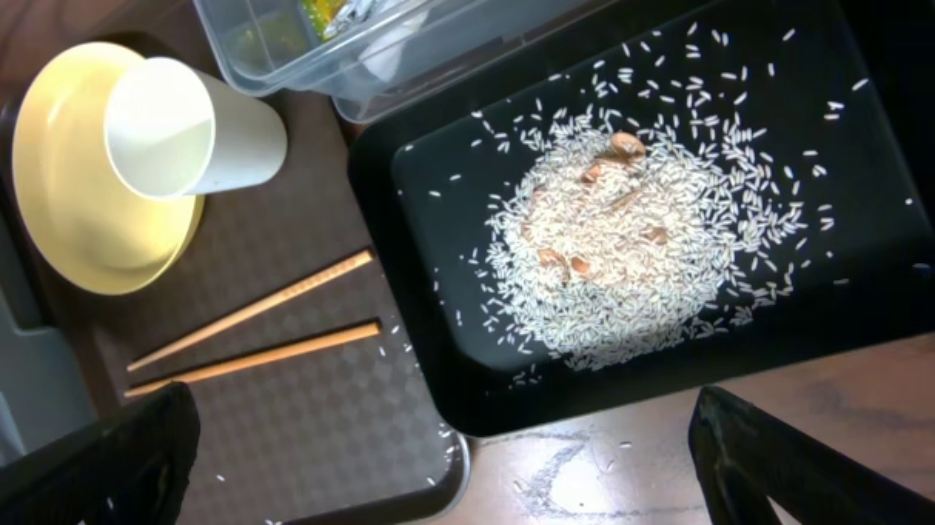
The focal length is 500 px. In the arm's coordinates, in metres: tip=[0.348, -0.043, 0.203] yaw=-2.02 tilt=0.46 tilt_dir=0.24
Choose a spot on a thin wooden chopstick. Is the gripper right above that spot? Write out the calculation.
Thin wooden chopstick: pixel (358, 260)
Spot straight below the gripper: (546, 277)
Offset right in the picture ≈ -0.122 m
Offset up in the picture ≈ 0.006 m
Picture right, in the arm's axes = (cos(yaw), sin(yaw)) = (cos(-2.02), sin(-2.02)) = (-0.434, -0.901)
Picture up, in the arm's axes = (-sin(yaw), cos(yaw)) = (0.901, -0.434)
Move = offset right · picture right + offset up · picture up = -0.122 · (-0.434, -0.901) + 0.006 · (0.901, -0.434) = (0.058, 0.107) m
New position = tip + move = (0.348, -0.043) + (0.058, 0.107) = (0.406, 0.064) m
Length of the move = √(0.058² + 0.107²) = 0.122 m
Lined up (within 0.02 m)? 0.122 ≥ 0.02, so no
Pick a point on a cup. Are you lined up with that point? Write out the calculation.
Cup: pixel (193, 137)
Spot straight below the gripper: (546, 277)
Offset right in the picture ≈ -0.203 m
Offset up in the picture ≈ 0.082 m
Picture right, in the arm's axes = (cos(yaw), sin(yaw)) = (cos(-2.02), sin(-2.02)) = (-0.434, -0.901)
Picture up, in the arm's axes = (-sin(yaw), cos(yaw)) = (0.901, -0.434)
Move = offset right · picture right + offset up · picture up = -0.203 · (-0.434, -0.901) + 0.082 · (0.901, -0.434) = (0.162, 0.147) m
New position = tip + move = (0.348, -0.043) + (0.162, 0.147) = (0.510, 0.104) m
Length of the move = √(0.162² + 0.147²) = 0.219 m
Lined up (within 0.02 m)? 0.219 ≥ 0.02, so no
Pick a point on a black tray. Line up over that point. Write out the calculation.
Black tray: pixel (864, 25)
Spot straight below the gripper: (546, 277)
Offset right in the picture ≈ 0.145 m
Offset up in the picture ≈ 0.128 m
Picture right, in the arm's axes = (cos(yaw), sin(yaw)) = (cos(-2.02), sin(-2.02)) = (-0.434, -0.901)
Picture up, in the arm's axes = (-sin(yaw), cos(yaw)) = (0.901, -0.434)
Move = offset right · picture right + offset up · picture up = 0.145 · (-0.434, -0.901) + 0.128 · (0.901, -0.434) = (0.052, -0.186) m
New position = tip + move = (0.348, -0.043) + (0.052, -0.186) = (0.400, -0.229) m
Length of the move = √(0.052² + (-0.186)²) = 0.193 m
Lined up to begin with (within 0.02 m)? 0.193 ≥ 0.02, so no
